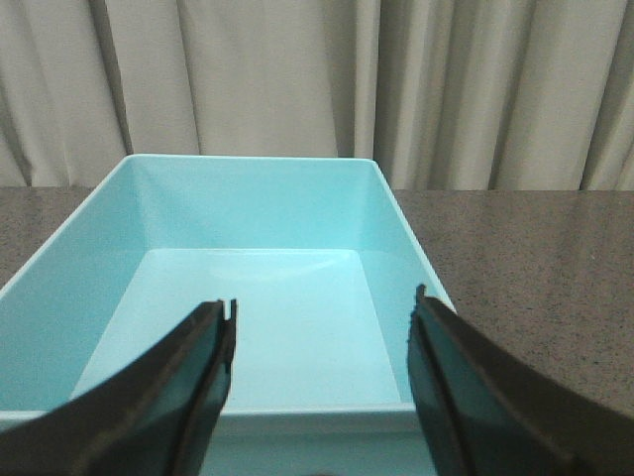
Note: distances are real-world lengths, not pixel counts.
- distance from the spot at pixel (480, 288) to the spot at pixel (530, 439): 42cm.
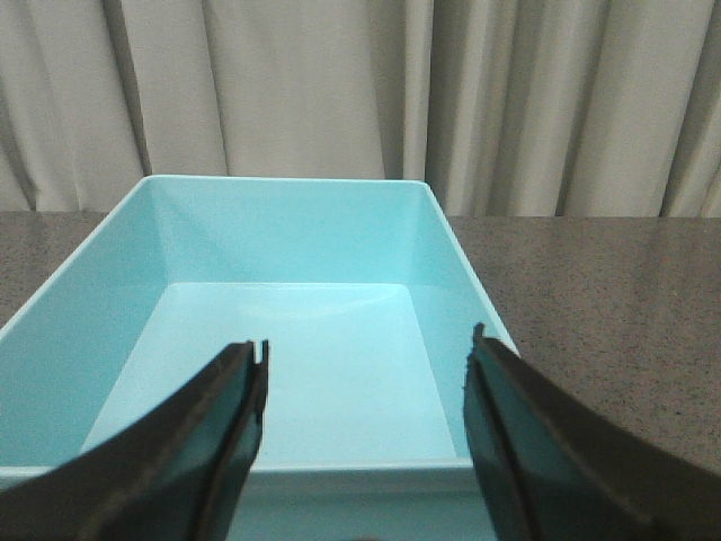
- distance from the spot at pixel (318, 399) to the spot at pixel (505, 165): 45cm.
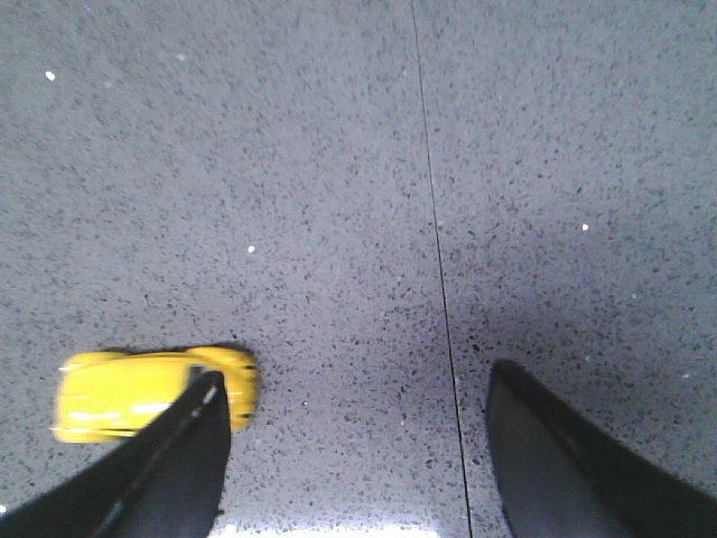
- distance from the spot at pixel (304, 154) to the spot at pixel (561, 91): 16cm.
